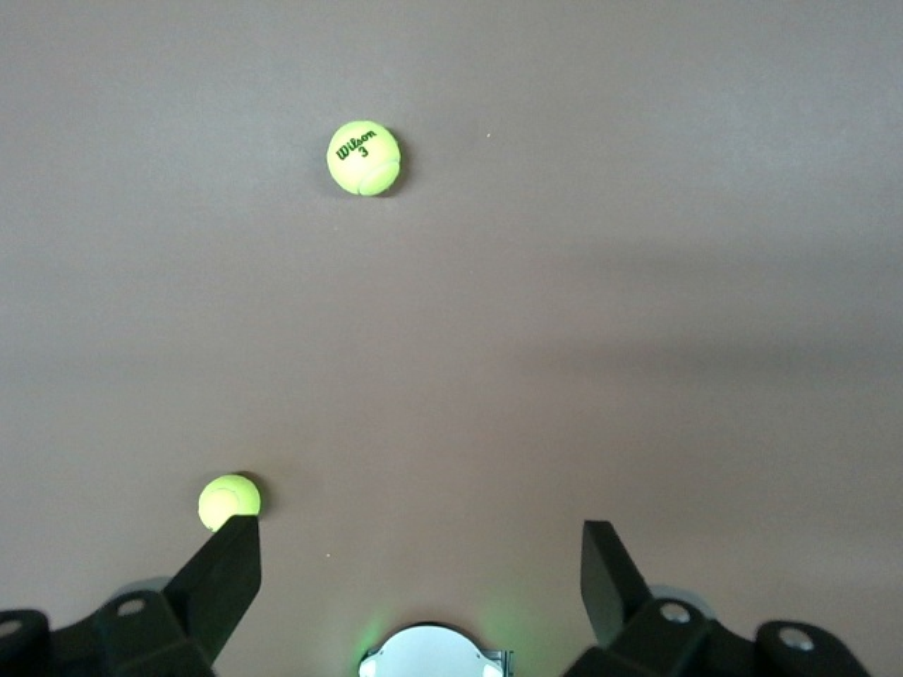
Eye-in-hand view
> How far vertically does the ball at column 361, row 155 sit from the gripper's forward line, in the gripper's own frame? No need to be exact. Reply in plain English.
Moving 20cm up aligns it.
> What lateral offset separates the ball at column 361, row 155 from the gripper's fingertips? No need to be exact. Reply in plain English.
Looks like 8cm left.
